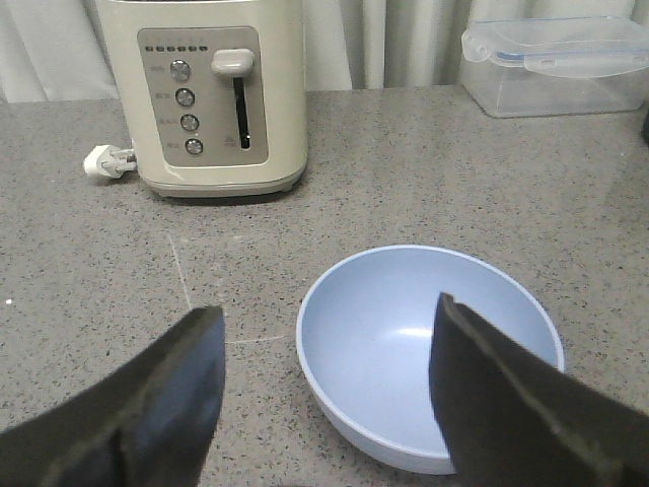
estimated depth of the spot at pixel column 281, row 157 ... 0.42 meters
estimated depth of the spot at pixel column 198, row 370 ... 0.09 meters
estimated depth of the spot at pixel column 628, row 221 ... 0.42 meters
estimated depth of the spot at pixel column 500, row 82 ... 0.55 meters
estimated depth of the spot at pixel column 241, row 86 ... 0.37 meters
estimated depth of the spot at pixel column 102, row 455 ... 0.06 meters
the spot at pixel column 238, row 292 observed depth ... 0.36 meters
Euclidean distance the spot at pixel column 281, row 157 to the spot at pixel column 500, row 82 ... 0.28 meters
